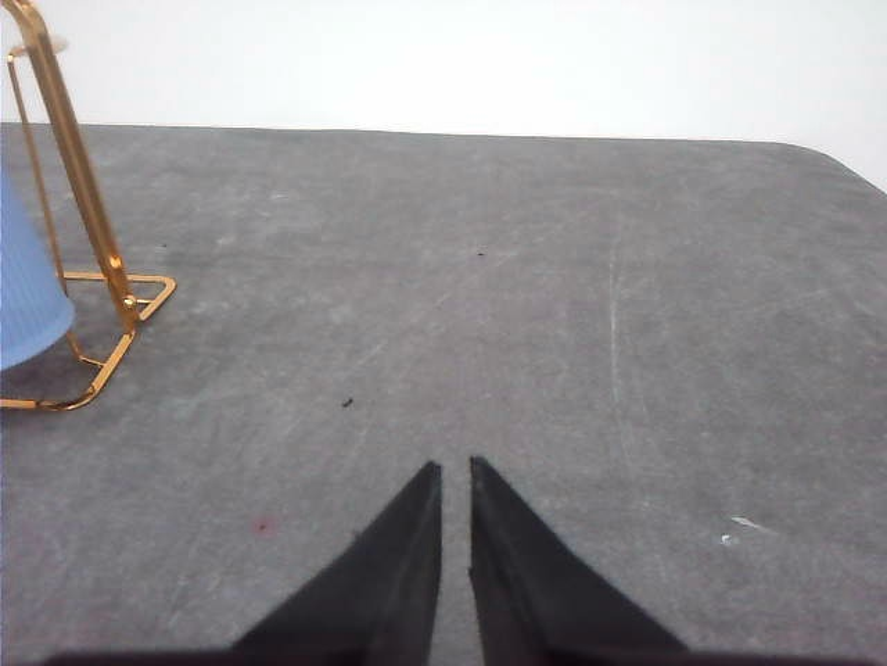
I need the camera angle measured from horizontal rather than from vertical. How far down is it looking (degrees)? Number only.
34
